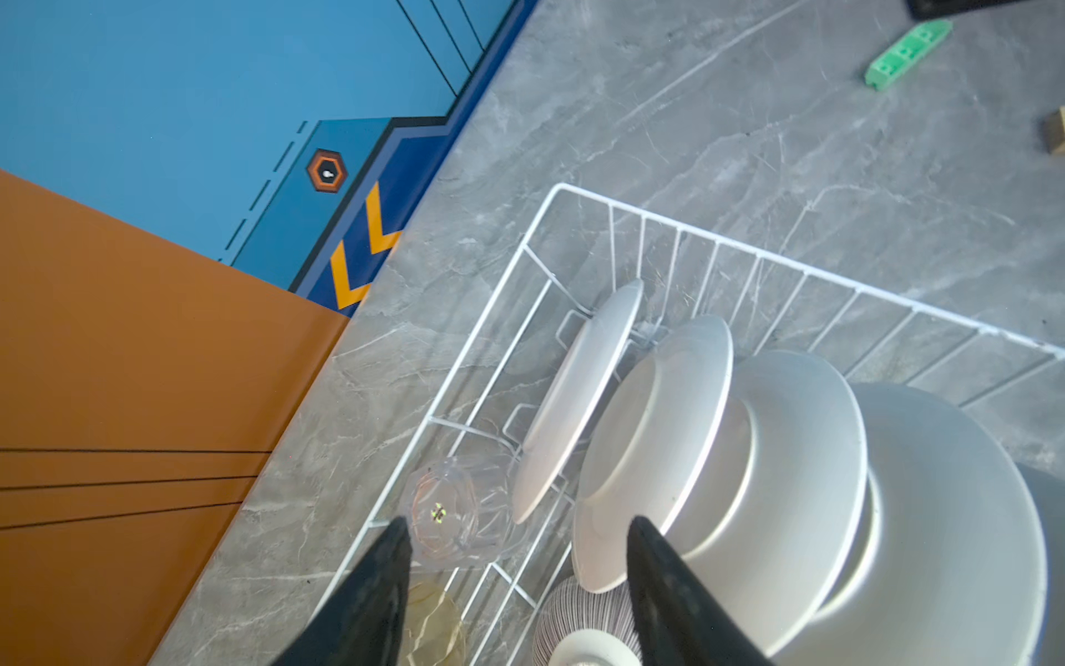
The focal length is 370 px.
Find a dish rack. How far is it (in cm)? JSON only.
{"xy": [593, 241], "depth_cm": 40.0}
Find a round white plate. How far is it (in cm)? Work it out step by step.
Location: (652, 438)
Endpoints: (583, 587), (709, 316)
Span in the image = √((709 − 583)² + (587 − 316)²) = 299 px
Physical span ≈ 16.3 cm
Depth = focal length × physical span / span in the image = 370 × 16.3 / 299 = 20.2 cm
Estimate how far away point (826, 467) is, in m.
0.159
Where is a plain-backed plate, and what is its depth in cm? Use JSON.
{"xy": [944, 604], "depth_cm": 13.7}
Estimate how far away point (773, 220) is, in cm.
33.8
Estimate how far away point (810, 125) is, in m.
0.348
